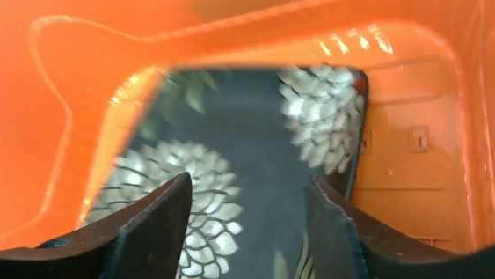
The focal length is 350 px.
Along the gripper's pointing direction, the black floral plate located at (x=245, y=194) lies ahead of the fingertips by 5 centimetres.
